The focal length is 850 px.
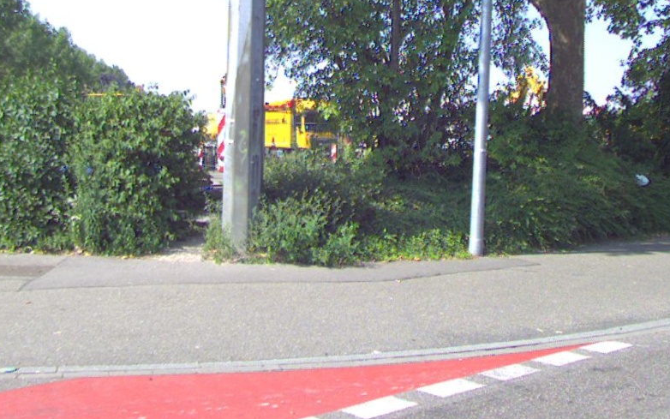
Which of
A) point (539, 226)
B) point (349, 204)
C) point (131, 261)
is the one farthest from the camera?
point (539, 226)

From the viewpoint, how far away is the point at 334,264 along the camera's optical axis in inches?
400

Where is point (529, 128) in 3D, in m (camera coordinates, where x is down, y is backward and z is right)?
(-1.25, -13.75, 3.05)

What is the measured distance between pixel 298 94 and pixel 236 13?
3.40 meters

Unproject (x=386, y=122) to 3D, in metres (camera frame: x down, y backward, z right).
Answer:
(-1.26, -12.92, 0.77)

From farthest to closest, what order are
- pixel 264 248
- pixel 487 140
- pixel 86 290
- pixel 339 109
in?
pixel 339 109 > pixel 487 140 > pixel 264 248 > pixel 86 290

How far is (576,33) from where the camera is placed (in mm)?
15142

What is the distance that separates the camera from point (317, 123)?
1395cm

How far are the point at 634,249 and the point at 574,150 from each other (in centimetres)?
190

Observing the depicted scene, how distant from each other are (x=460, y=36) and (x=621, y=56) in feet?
36.8

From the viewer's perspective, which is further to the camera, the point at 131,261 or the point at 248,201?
the point at 248,201

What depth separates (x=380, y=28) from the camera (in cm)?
1222

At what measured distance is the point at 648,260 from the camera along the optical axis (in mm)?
11768

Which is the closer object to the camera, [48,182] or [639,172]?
[48,182]

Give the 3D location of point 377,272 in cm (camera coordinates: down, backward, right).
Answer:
(68, -985, 46)

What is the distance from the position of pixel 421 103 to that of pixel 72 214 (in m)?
5.67

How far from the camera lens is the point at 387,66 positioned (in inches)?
505

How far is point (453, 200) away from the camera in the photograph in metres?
12.7

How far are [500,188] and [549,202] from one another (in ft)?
2.42

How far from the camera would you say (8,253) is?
392 inches

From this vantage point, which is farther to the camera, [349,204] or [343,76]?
[343,76]

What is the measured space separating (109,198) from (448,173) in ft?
19.8

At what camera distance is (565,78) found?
15341 millimetres
